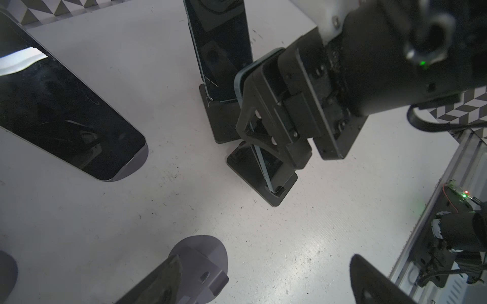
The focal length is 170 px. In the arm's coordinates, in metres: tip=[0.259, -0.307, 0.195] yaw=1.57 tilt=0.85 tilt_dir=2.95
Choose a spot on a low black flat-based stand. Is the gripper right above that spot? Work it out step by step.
Low black flat-based stand: pixel (222, 130)
Going straight down, the gripper lands at: (234, 242)
Offset right in the image: about -0.029 m
Offset up in the image: about 0.172 m
Image right, in the arm's axes = (cos(yaw), sin(yaw)) = (cos(1.57), sin(1.57)) = (0.001, 1.000)
Image up, in the arm's axes = (-sin(yaw), cos(yaw)) = (-1.000, 0.001)
Move = offset right * image right + offset up * image up = -0.029 * (0.001, 1.000) + 0.172 * (-1.000, 0.001) = (-0.172, -0.029) m
Goal = tip + move = (0.259, -0.307) + (-0.172, -0.029) = (0.087, -0.336) m
Length of the move = sqrt((-0.172)^2 + (-0.029)^2) = 0.174 m
Lined up (within 0.02 m)? 0.174 >= 0.02, so no
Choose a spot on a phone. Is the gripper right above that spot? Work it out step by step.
Phone: pixel (217, 18)
Going straight down, the gripper lands at: (234, 242)
Offset right in the image: about -0.043 m
Offset up in the image: about 0.250 m
Image right, in the arm's axes = (cos(yaw), sin(yaw)) = (cos(1.57), sin(1.57)) = (0.001, 1.000)
Image up, in the arm's axes = (-sin(yaw), cos(yaw)) = (-1.000, 0.001)
Move = offset right * image right + offset up * image up = -0.043 * (0.001, 1.000) + 0.250 * (-1.000, 0.001) = (-0.250, -0.043) m
Goal = tip + move = (0.259, -0.307) + (-0.250, -0.043) = (0.009, -0.350) m
Length of the move = sqrt((-0.250)^2 + (-0.043)^2) = 0.254 m
Lined up (within 0.02 m)? 0.254 >= 0.02, so no
